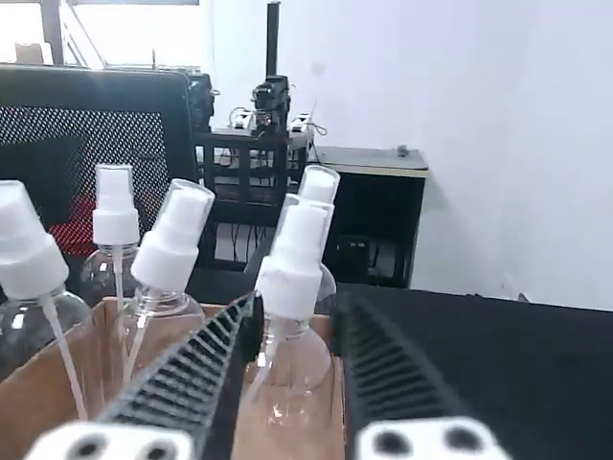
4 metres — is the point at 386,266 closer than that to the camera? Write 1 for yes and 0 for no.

1

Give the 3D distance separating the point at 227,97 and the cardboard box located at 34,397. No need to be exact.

2.0 metres

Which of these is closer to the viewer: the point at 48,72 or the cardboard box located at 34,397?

the cardboard box located at 34,397

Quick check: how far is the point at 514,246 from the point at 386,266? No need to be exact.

0.6 metres

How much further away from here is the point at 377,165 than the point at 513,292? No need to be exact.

0.3 metres

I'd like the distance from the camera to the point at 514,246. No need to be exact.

1.5 metres

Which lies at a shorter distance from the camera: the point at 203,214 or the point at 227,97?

the point at 203,214

